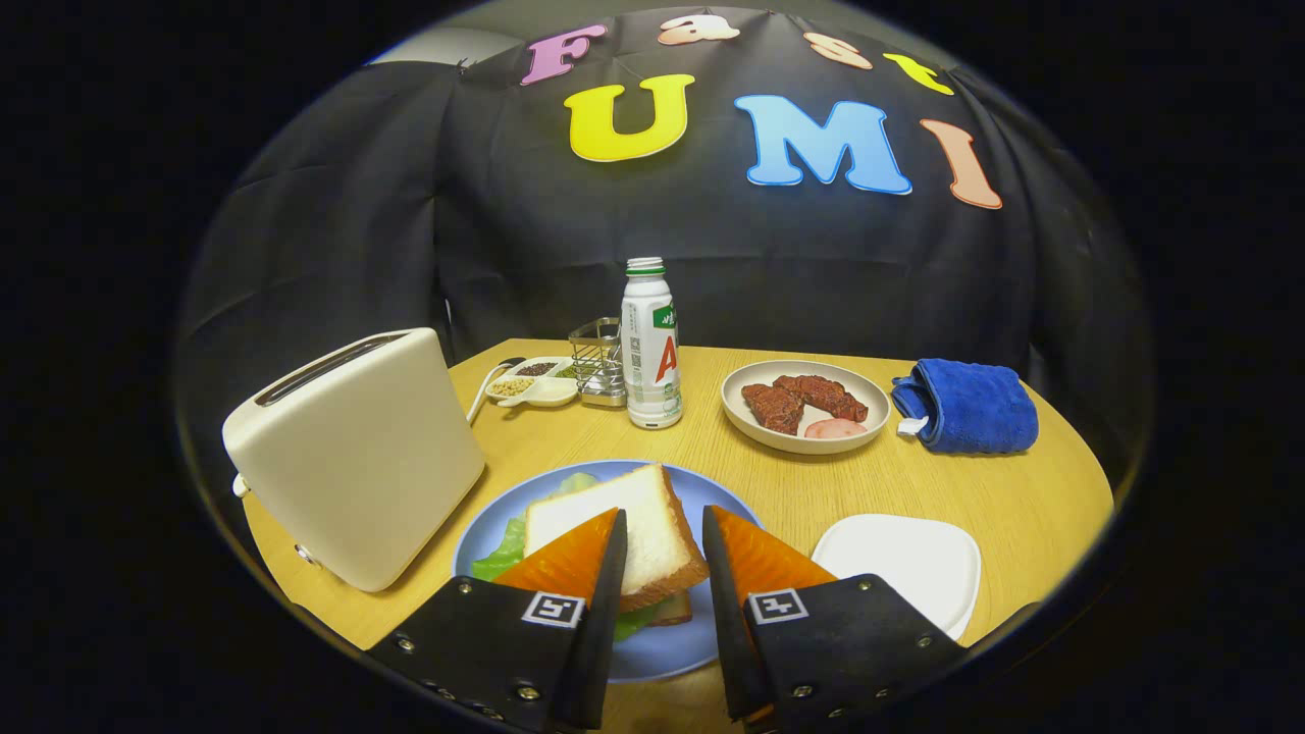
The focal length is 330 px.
**Question:** Is the bottle at (650, 347) less than 0.08 m wide from edge to edge? Answer yes or no.
**Answer:** Yes.

**Question:** how far and which way, in camera directions (left/right, up/down, forward/back), is the bottle at (650, 347) from the blue plate at (714, 489)? Report lengths in metres. A rough figure will do.
**Answer:** Left: 0.05 m, up: 0.14 m, forward: 0.10 m.

